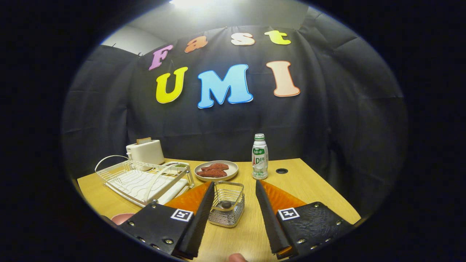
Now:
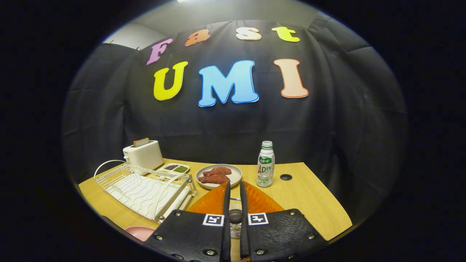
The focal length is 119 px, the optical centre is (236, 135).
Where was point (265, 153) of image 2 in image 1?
[258, 144]
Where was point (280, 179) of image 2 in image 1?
[275, 172]
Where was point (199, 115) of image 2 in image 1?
[198, 116]
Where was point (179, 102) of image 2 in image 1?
[180, 104]
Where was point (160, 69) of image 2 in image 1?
[161, 74]
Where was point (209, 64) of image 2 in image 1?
[207, 69]
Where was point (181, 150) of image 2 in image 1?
[181, 149]
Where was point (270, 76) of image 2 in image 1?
[263, 78]
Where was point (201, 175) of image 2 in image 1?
[200, 170]
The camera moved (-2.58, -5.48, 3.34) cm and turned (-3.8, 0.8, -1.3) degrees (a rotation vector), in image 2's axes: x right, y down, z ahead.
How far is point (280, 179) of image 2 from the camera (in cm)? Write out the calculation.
In image 1: (275, 172)
Lens distortion: too large to triangulate
Estimated depth ≈ 44.9 cm
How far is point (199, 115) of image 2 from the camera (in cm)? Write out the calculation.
In image 1: (198, 116)
Lens distortion: small
Corrected for the turn = (198, 116) rotated by (3.8, -0.8, 1.3) degrees = (196, 107)
Parallax in y = 107 − 115 = -8 px, too small to triangulate
Estimated depth ≈ 63.8 cm
